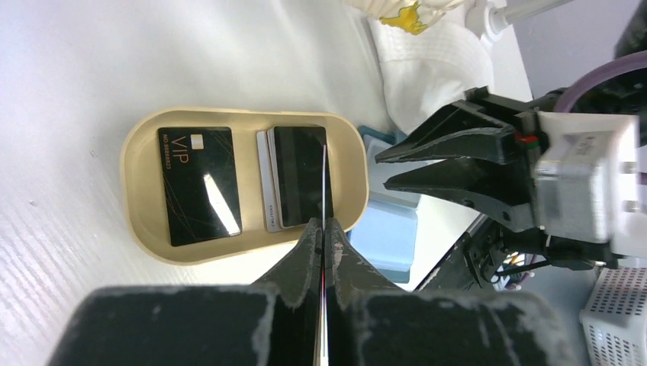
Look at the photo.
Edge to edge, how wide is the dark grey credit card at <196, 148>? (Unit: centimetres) 5.1 cm
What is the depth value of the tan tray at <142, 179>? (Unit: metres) 0.229 m
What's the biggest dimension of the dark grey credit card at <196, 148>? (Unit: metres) 0.083 m
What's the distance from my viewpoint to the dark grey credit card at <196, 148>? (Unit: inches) 9.6 in
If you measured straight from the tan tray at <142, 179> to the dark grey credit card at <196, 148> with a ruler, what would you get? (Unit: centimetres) 4.2 cm
